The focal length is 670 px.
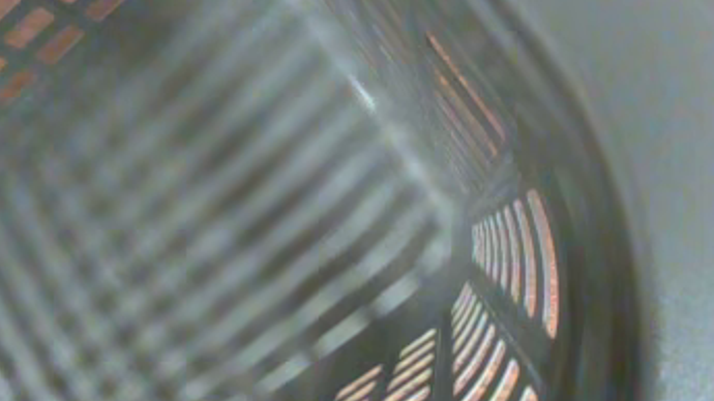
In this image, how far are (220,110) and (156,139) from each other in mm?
41

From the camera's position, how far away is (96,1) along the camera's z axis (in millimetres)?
342

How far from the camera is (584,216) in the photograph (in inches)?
3.24

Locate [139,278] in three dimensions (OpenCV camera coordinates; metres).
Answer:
(-0.120, 0.043, 0.362)

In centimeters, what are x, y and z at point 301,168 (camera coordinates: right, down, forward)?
(-2.9, -1.6, 34.5)

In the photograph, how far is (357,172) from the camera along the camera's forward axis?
0.339 m

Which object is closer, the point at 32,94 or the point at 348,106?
the point at 348,106

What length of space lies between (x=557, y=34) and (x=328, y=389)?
28.8 centimetres

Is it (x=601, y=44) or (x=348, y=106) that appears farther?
(x=348, y=106)

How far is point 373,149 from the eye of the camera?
1.106 feet

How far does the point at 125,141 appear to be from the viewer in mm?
366

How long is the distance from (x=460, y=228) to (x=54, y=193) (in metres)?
0.229

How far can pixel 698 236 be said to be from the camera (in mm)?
73

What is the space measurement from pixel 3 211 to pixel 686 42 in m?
0.393

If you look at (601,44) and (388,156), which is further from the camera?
(388,156)

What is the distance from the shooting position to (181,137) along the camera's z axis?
1.178 ft

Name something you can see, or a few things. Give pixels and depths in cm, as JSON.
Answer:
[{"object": "basket", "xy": [133, 226], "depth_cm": 36.4}]

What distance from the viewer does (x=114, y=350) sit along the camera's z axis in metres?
0.364
